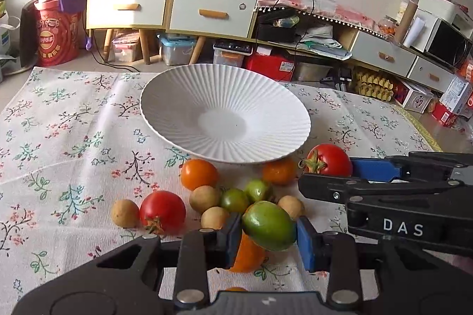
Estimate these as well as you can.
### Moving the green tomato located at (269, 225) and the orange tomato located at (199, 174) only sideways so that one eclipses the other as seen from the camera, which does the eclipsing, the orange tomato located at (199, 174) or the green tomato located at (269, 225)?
The green tomato

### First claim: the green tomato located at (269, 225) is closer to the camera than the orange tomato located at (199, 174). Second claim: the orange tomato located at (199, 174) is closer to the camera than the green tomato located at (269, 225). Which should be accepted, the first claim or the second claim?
The first claim

